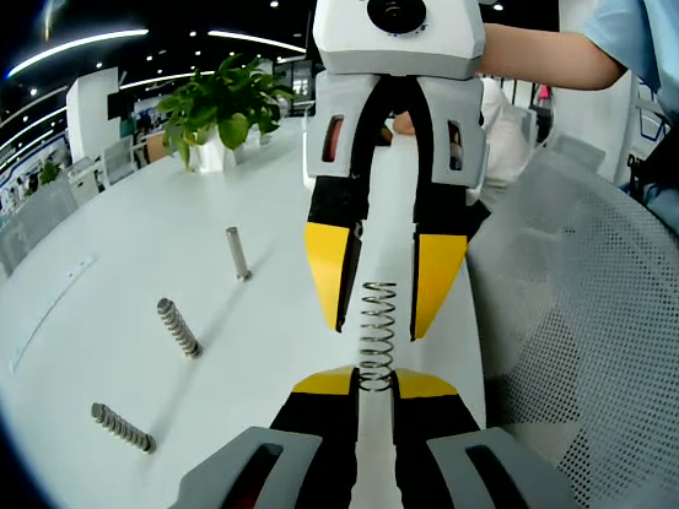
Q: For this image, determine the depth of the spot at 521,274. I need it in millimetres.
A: ~194 mm
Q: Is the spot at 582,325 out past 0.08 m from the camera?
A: Yes
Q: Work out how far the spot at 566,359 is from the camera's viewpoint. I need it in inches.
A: ~4.8 in
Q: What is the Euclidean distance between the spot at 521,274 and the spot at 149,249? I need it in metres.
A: ~0.474 m
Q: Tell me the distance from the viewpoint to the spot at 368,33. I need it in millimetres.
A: ~80 mm
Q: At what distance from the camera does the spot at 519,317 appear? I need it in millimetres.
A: ~179 mm
